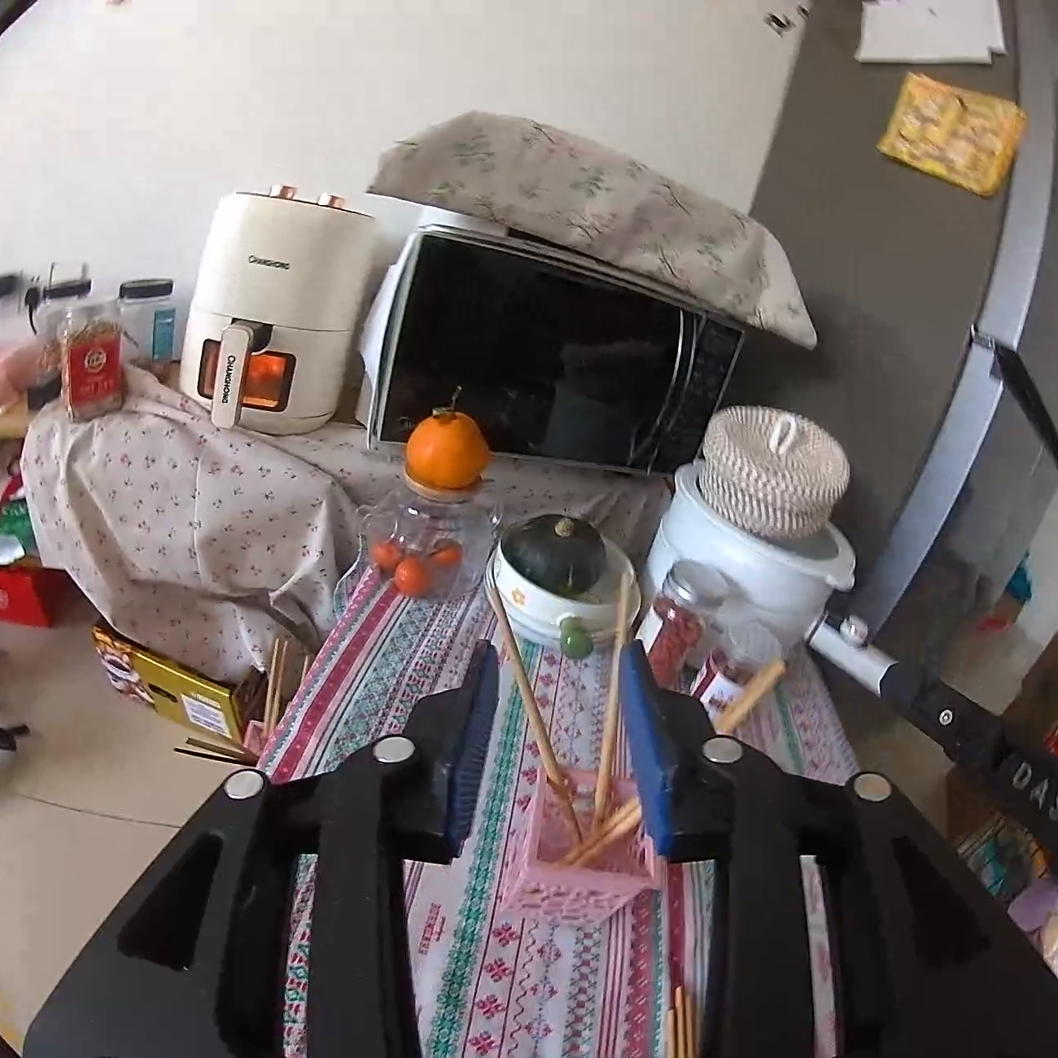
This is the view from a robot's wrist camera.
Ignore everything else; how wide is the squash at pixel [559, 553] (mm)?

around 107 mm

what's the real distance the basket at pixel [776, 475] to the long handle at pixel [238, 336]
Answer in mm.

around 571 mm

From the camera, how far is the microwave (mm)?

around 588 mm

